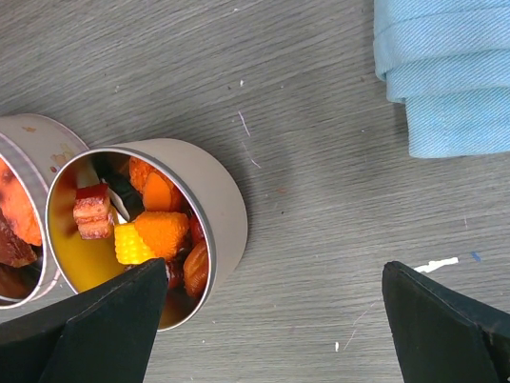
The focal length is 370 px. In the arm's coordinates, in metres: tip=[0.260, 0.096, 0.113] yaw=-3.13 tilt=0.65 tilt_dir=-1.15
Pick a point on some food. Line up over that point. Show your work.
Food: pixel (15, 205)
Where the gripper would land: (322, 208)
Error right in the picture ~ -0.230 m
Error up in the picture ~ -0.006 m
Picture right, in the arm's axes = (cos(yaw), sin(yaw)) = (cos(-3.13), sin(-3.13)) = (-1.000, -0.012)
Picture up, in the arm's axes = (-sin(yaw), cos(yaw)) = (0.012, -1.000)
Move = error right * picture right + error up * picture up = -0.230 * (-1.000, -0.012) + (-0.006) * (0.012, -1.000) = (0.230, 0.009) m
Goal = tip + move = (0.260, 0.096) + (0.230, 0.009) = (0.490, 0.105) m
Distance to move = sqrt(0.230**2 + 0.009**2) = 0.230 m
Already lined up (within 0.02 m)? 0.230 >= 0.02, so no
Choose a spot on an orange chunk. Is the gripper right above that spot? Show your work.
Orange chunk: pixel (162, 231)
Where the gripper would land: (322, 208)
Error right in the picture ~ -0.092 m
Error up in the picture ~ -0.011 m
Picture right, in the arm's axes = (cos(yaw), sin(yaw)) = (cos(-3.13), sin(-3.13)) = (-1.000, -0.012)
Picture up, in the arm's axes = (-sin(yaw), cos(yaw)) = (0.012, -1.000)
Move = error right * picture right + error up * picture up = -0.092 * (-1.000, -0.012) + (-0.011) * (0.012, -1.000) = (0.092, 0.012) m
Goal = tip + move = (0.260, 0.096) + (0.092, 0.012) = (0.352, 0.108) m
Distance to move = sqrt(0.092**2 + 0.012**2) = 0.093 m
Lined up (within 0.02 m)? 0.093 >= 0.02, so no
